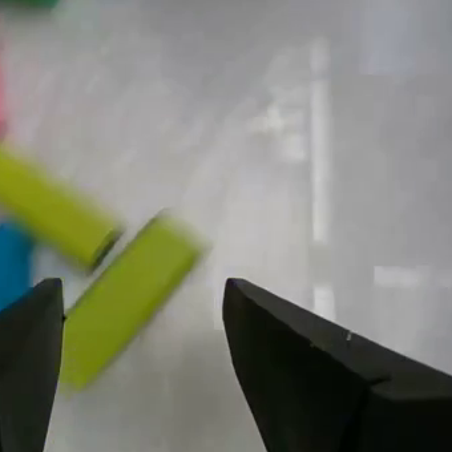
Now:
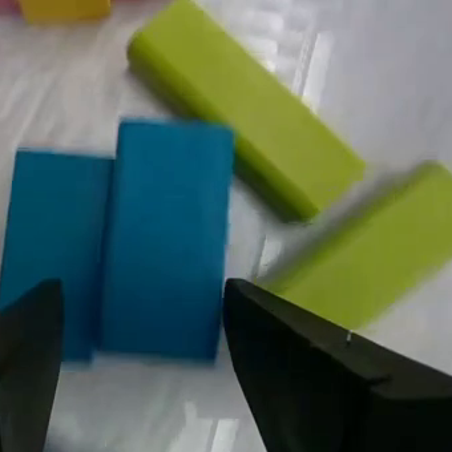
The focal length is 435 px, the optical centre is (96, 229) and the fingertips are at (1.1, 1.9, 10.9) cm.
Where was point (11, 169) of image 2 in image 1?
out of view
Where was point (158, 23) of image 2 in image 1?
out of view
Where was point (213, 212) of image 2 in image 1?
[11, 281]
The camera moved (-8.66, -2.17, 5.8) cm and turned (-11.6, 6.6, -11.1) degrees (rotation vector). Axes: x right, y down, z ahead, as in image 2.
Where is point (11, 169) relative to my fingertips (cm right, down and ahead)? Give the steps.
In image 1: out of view, so can't triangulate
Depth by eye ≈ 14.2 cm
Right of the camera = (x - centre x) · depth / focal length = (11 - 96) · 14.2 / 435 = -2.8 cm
Down from the camera = (y - centre y) · depth / focal length = (169 - 229) · 14.2 / 435 = -2.0 cm
Offset = (right, down, depth) - fingertips = (-2.8, -2.0, 14.2) - (1.1, 1.9, 10.9) = (-3.9, -3.9, 3.3) cm
Would closing now pinch that exact spot? no
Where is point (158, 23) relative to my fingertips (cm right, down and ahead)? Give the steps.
In image 1: out of view, so can't triangulate
Depth by eye ≈ 13.0 cm
Right of the camera = (x - centre x) · depth / focal length = (158 - 96) · 13.0 / 435 = 1.9 cm
Down from the camera = (y - centre y) · depth / focal length = (23 - 229) · 13.0 / 435 = -6.2 cm
Offset = (right, down, depth) - fingertips = (1.9, -6.2, 13.0) - (1.1, 1.9, 10.9) = (0.8, -8.1, 2.1) cm
Would closing now pinch that exact spot? no
